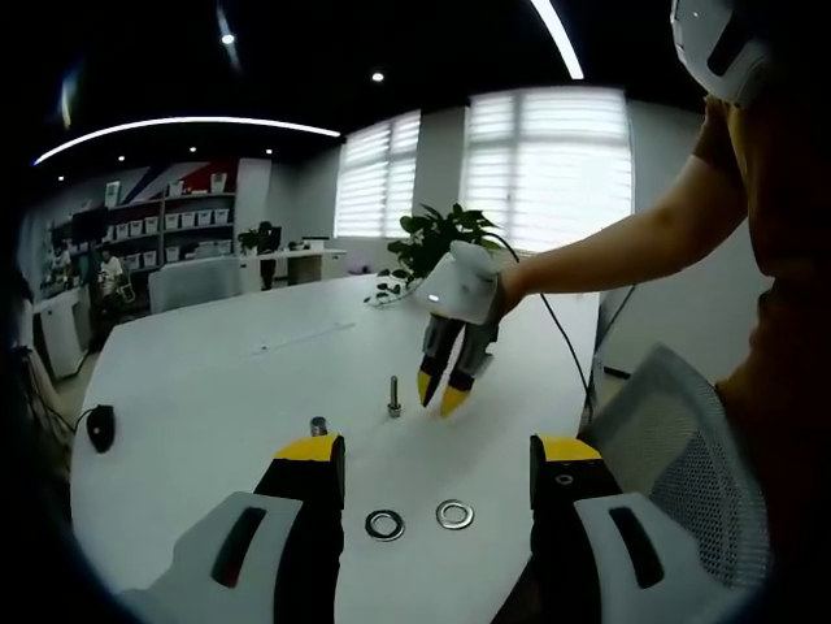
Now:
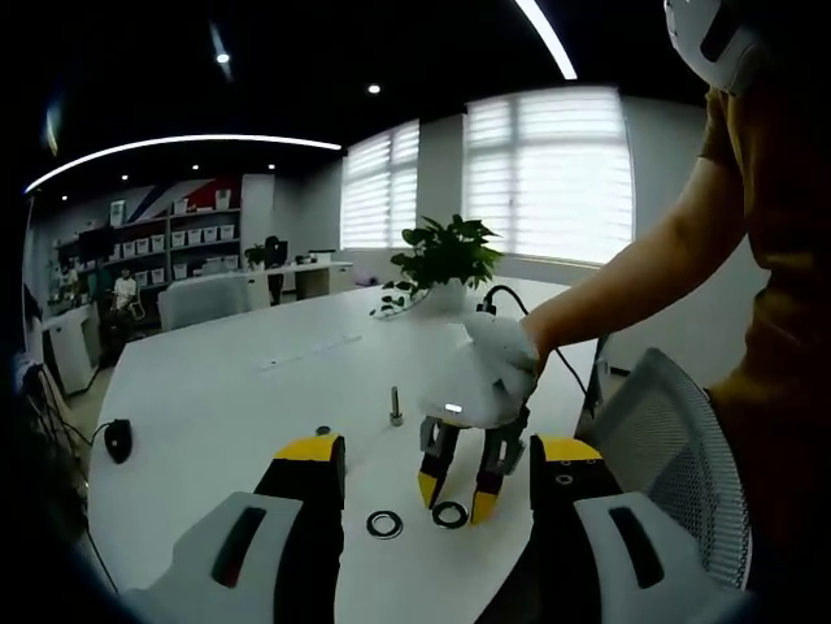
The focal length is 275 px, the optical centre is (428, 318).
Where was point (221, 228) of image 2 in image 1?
[215, 211]
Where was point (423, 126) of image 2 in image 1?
[425, 117]
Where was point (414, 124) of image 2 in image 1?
[415, 114]
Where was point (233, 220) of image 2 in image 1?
[227, 204]
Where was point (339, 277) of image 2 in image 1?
[332, 264]
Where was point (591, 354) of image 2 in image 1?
[591, 347]
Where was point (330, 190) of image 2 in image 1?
[326, 177]
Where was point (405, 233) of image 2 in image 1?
[403, 220]
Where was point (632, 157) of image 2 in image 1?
[634, 159]
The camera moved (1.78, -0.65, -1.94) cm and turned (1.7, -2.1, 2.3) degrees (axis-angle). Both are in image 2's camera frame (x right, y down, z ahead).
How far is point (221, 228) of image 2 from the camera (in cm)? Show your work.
Match in image 1: (215, 211)
Lens distortion: too large to triangulate
Depth by eye ≈ 351.5 cm
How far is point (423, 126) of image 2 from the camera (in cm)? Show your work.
Match in image 1: (425, 117)
Lens distortion: too large to triangulate
Depth by eye ≈ 275.9 cm
